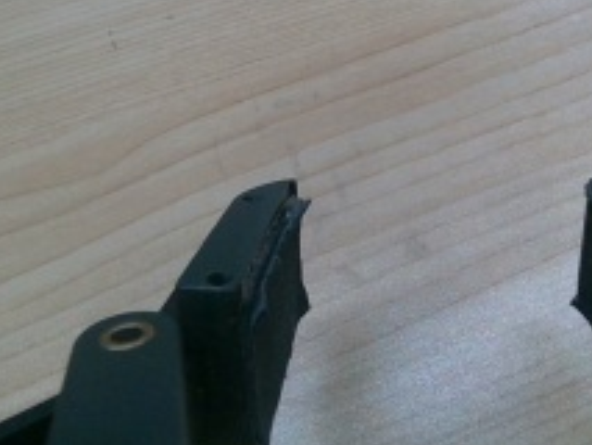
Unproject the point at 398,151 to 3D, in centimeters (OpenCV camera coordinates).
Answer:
(2.7, -1.8, 15.3)

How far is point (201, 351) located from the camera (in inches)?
2.94

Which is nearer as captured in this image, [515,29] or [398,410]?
[398,410]

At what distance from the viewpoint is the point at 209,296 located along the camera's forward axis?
73mm

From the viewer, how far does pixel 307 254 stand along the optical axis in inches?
5.74

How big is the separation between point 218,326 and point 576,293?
89mm

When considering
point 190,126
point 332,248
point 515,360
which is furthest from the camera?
point 190,126

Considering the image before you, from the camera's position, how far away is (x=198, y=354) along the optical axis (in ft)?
0.245

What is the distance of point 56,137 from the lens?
0.179 metres

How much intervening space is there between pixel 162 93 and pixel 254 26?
34mm

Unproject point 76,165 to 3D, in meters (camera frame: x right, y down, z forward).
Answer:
(-0.059, -0.016, 0.173)

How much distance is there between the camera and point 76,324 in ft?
0.496

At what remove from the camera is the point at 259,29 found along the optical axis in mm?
182

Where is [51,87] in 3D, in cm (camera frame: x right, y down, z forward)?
(-7.2, -4.0, 18.8)

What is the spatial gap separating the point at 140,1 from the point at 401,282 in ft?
0.418

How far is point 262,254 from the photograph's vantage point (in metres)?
0.083

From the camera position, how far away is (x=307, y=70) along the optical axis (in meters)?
0.171

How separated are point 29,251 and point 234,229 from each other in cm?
9.6

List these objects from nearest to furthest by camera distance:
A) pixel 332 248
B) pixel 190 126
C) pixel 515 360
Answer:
1. pixel 515 360
2. pixel 332 248
3. pixel 190 126

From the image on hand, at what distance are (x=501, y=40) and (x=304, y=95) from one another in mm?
58

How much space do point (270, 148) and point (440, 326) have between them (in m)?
0.065

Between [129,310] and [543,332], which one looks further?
[129,310]

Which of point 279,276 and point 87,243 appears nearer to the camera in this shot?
point 279,276
